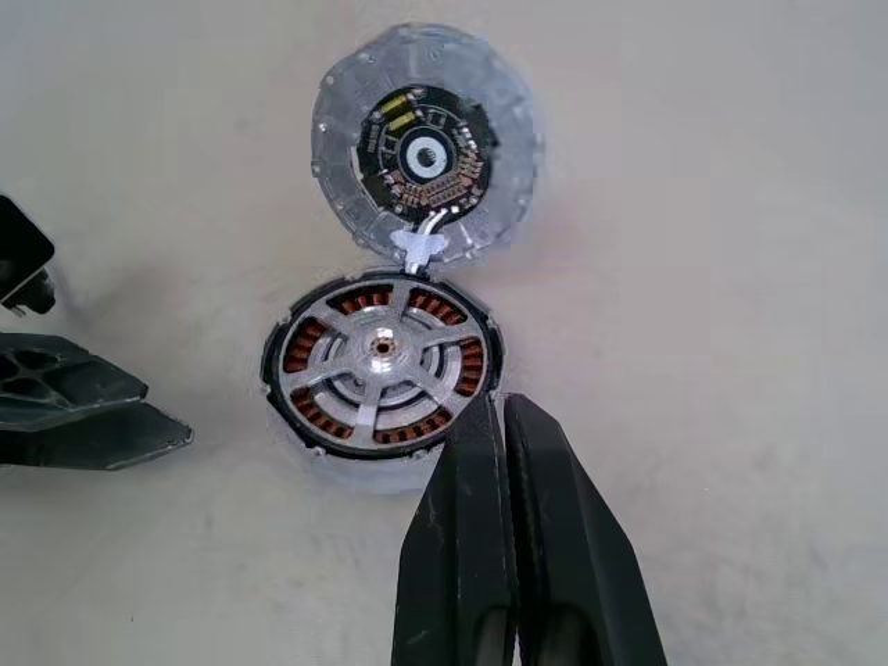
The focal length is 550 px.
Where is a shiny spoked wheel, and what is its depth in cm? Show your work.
Pixel: (378, 360)
Endpoints: (304, 440), (448, 285)
Size in pixels = √((448 − 304)² + (440 − 285)²) = 212 px
True size ≈ 8.3 cm
Distance from the camera = focal length × true size ÷ size in pixels = 550 × 8.3 ÷ 212 = 21.5 cm
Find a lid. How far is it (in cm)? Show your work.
Pixel: (426, 144)
Endpoints: (373, 42), (483, 251)
Size in pixels = √((483 − 373)² + (251 − 42)²) = 236 px
True size ≈ 8.5 cm
Distance from the camera = focal length × true size ÷ size in pixels = 550 × 8.5 ÷ 236 = 19.8 cm
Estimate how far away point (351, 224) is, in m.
0.222
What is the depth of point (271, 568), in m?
0.191
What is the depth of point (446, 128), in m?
0.200
